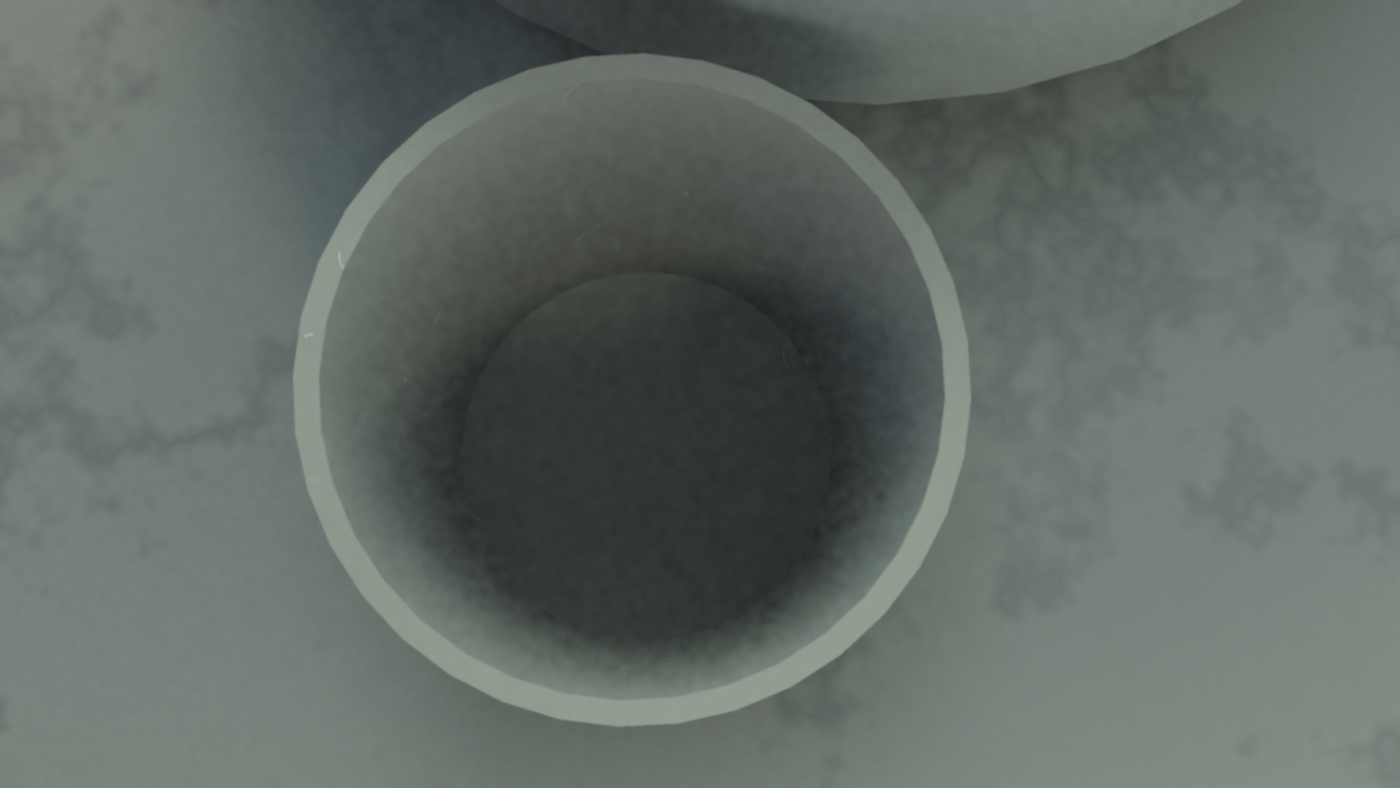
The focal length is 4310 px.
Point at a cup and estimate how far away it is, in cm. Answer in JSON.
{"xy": [631, 390], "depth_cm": 57.1}
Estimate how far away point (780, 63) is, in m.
0.553
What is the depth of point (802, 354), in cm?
57.0
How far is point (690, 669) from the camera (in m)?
0.521
